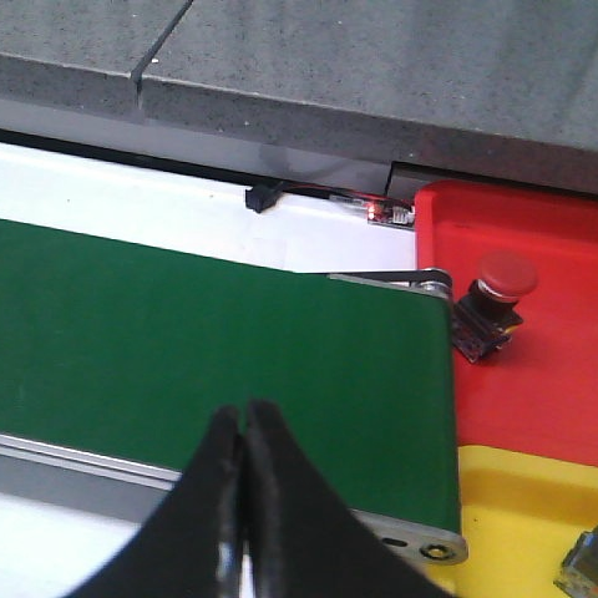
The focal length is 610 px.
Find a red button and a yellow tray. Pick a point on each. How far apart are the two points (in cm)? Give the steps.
Red button: at (507, 273), depth ~ 39.1 cm
Yellow tray: at (530, 505), depth ~ 35.6 cm
Offset in the image plane ~ 13.4 cm
Depth offset = 39.1 - 35.6 = 3.5 cm
Straight-line distance = sqrt(offset in the image plane**2 + depth offset**2) = sqrt(13.4**2 + 3.5**2) = 13.8 cm
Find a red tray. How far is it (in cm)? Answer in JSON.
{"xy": [557, 395], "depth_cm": 42.1}
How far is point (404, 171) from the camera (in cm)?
52.8
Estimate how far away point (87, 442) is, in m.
0.30
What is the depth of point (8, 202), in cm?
53.3
